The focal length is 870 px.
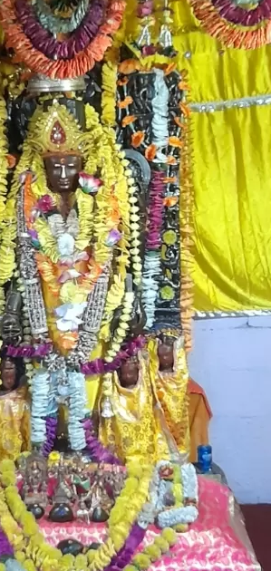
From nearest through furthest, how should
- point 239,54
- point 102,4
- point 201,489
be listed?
point 102,4
point 201,489
point 239,54

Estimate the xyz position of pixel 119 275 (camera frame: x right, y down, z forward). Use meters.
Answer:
(-0.08, -0.05, 4.27)

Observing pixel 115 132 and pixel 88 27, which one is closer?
pixel 88 27

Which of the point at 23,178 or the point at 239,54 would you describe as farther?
the point at 239,54

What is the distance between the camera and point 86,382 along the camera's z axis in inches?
172

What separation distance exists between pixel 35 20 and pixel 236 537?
7.54ft

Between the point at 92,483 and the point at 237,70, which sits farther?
the point at 237,70

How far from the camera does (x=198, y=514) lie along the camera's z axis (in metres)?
3.83

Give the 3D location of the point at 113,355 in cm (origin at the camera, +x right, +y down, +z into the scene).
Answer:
(-11, 35, 429)

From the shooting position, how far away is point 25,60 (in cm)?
361

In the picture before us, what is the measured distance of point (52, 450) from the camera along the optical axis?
4313mm

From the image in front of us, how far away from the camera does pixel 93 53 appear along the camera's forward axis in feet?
11.8

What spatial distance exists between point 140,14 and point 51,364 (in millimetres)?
1678

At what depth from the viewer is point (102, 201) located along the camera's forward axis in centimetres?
416

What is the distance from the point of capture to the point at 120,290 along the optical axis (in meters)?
4.25

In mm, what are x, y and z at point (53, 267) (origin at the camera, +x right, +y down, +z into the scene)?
(-399, -85, 4184)

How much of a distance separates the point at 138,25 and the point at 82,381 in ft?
5.56

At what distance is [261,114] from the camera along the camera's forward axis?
522cm

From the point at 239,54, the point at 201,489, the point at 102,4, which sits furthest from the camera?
the point at 239,54

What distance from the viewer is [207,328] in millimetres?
5389

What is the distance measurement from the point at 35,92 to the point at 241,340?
210 centimetres

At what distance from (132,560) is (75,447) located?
888 mm

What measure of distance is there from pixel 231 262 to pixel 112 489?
187cm
